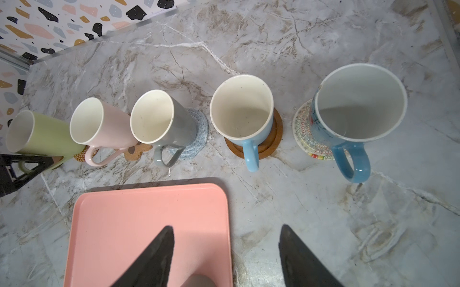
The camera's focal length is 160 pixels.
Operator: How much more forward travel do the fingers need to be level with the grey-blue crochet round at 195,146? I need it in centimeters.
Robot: 23.0
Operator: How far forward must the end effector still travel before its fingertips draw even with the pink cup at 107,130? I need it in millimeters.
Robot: 204
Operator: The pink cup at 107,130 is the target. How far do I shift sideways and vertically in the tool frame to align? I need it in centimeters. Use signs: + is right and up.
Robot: -20.6, -2.4
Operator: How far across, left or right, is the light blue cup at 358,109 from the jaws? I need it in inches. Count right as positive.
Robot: 7.2
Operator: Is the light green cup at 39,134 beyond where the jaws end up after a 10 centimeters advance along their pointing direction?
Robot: Yes.
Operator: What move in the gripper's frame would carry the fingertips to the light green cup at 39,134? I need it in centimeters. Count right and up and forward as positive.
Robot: -35.8, -3.9, 22.7
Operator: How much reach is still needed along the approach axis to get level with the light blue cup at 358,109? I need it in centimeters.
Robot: 15.3
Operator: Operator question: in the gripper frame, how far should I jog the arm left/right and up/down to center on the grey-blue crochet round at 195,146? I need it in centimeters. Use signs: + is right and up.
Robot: -5.9, -6.9
